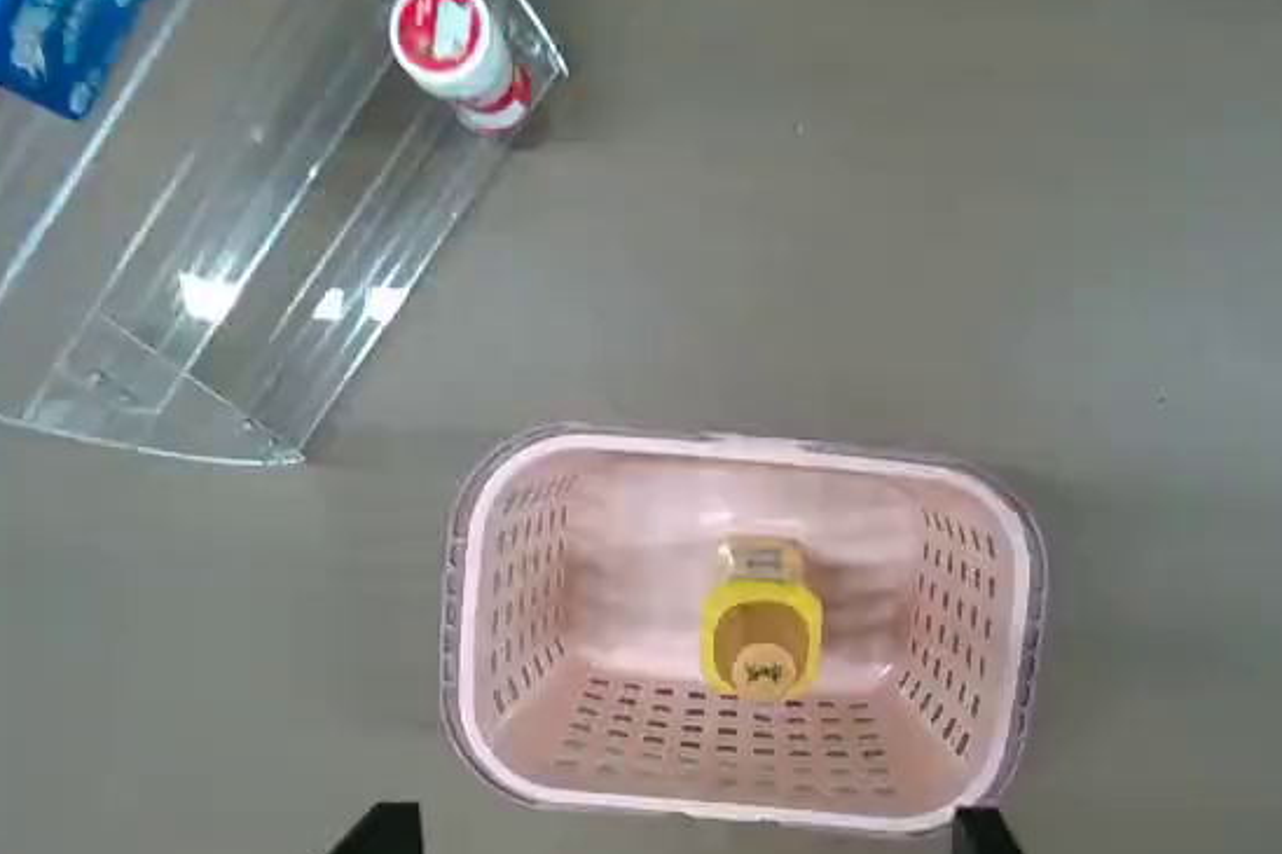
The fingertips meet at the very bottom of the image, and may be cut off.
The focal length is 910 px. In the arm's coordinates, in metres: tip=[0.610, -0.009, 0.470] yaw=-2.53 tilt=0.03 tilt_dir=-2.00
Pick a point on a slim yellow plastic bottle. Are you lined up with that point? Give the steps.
Slim yellow plastic bottle: pixel (754, 635)
Going straight down, the gripper lands at: (721, 524)
Gap right in the image ≈ 0.018 m
Gap up in the image ≈ -0.032 m
Image right, in the arm's axes = (cos(yaw), sin(yaw)) = (cos(-2.53), sin(-2.53)) = (-0.819, -0.574)
Image up, in the arm's axes = (-sin(yaw), cos(yaw)) = (0.574, -0.819)
Move = gap right · image right + gap up · image up = 0.018 · (-0.819, -0.574) + (-0.032) · (0.574, -0.819) = (-0.033, 0.016) m
New position = tip + move = (0.610, -0.009) + (-0.033, 0.016) = (0.577, 0.007) m
Distance to move = √((-0.033)² + 0.016²) = 0.037 m
Lined up (within 0.02 m)? 0.037 ≥ 0.02, so no
